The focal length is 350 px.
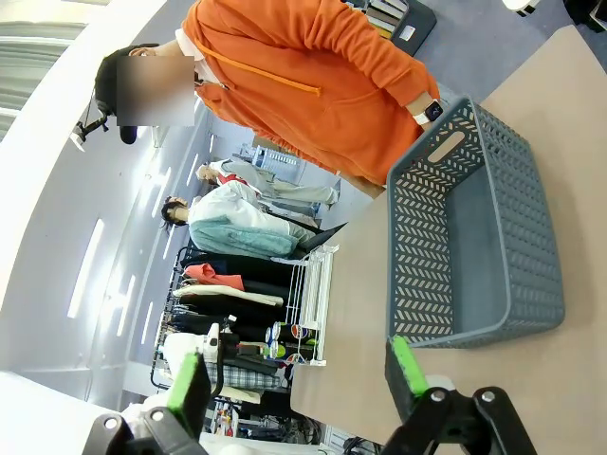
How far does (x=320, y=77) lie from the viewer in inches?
24.30

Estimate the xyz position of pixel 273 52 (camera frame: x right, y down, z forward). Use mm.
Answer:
(-47, -351, 590)

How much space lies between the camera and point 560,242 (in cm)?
31.3

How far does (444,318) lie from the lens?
0.46 meters

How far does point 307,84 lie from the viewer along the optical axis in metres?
0.63

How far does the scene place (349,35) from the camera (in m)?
0.51

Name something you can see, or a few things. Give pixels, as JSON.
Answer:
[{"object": "basket", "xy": [474, 238]}]

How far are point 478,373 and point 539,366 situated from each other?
0.10 m

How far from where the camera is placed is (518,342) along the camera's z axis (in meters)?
0.34

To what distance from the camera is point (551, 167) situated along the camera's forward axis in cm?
34.0

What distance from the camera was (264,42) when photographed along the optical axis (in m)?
0.58

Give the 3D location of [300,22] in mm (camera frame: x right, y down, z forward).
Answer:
(3, -372, 517)

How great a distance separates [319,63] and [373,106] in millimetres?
137
